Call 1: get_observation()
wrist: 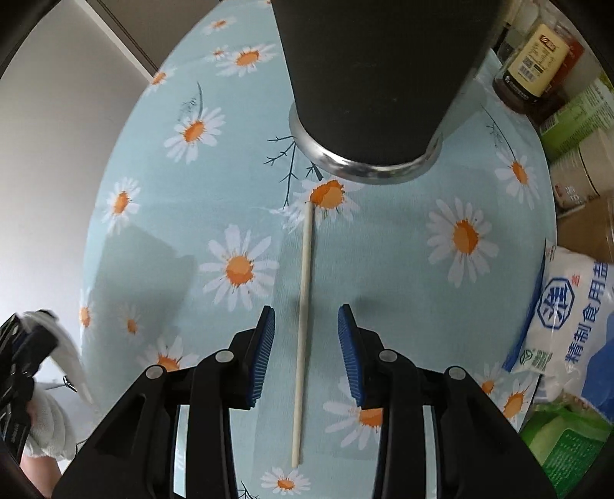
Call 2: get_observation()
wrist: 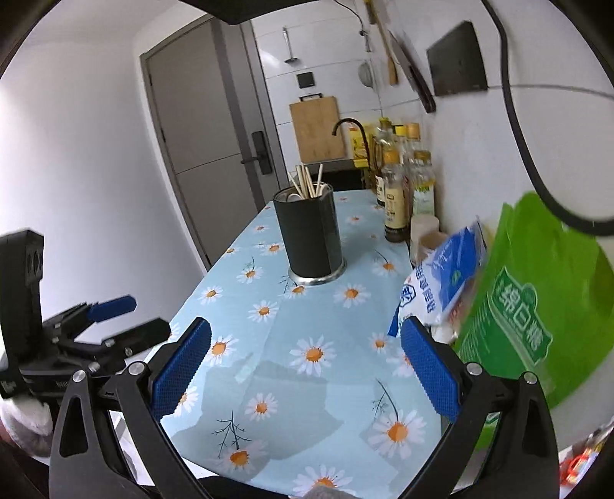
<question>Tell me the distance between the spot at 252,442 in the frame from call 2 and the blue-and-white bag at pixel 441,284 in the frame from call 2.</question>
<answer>303 millimeters</answer>
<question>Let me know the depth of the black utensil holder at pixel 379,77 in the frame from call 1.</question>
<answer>70 millimeters</answer>
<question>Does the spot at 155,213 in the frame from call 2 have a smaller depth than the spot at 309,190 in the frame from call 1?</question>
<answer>no</answer>
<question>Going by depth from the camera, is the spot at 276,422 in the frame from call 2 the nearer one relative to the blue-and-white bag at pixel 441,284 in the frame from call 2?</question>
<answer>yes</answer>
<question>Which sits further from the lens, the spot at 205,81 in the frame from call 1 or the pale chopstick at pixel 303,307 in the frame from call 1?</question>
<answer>the spot at 205,81 in the frame from call 1</answer>
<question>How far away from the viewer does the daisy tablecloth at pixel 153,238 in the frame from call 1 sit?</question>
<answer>162 millimeters</answer>
